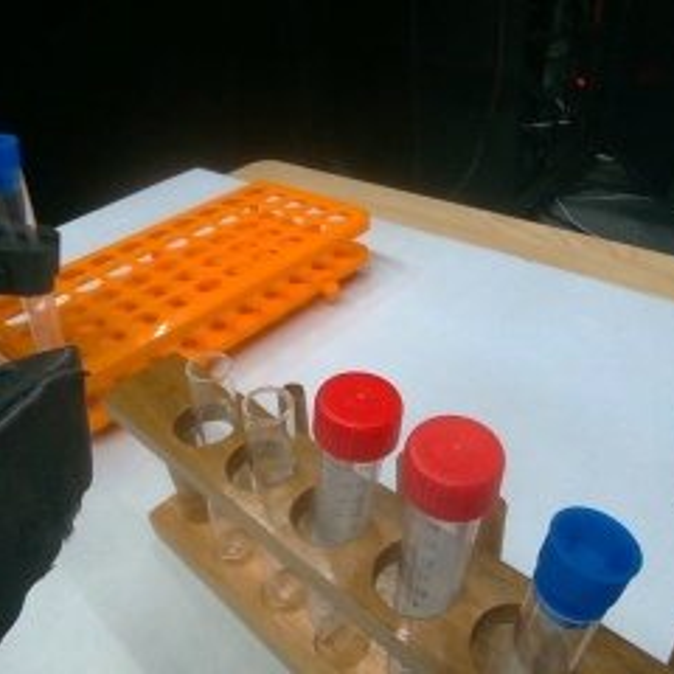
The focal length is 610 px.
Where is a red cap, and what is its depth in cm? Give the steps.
Location: (453, 461)
Edge pixels: (453, 417), (453, 520)
Size in the image = 520 − 417 = 103 px
Real size ≈ 2.2 cm
Depth = focal length × real size / size in the image = 610 × 2.2 / 103 = 13.0 cm
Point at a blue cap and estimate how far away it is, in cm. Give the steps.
Location: (588, 554)
Edge pixels: (548, 608), (614, 520)
Size in the image = √((614 − 548)² + (608 − 520)²) = 110 px
Real size ≈ 2.1 cm
Depth = focal length × real size / size in the image = 610 × 2.1 / 110 = 11.6 cm
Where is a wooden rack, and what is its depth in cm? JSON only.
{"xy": [456, 641], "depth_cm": 13.9}
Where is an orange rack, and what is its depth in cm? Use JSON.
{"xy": [192, 285], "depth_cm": 36.6}
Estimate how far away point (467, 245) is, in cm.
47.0
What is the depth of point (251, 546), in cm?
24.9
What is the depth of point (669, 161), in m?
1.540
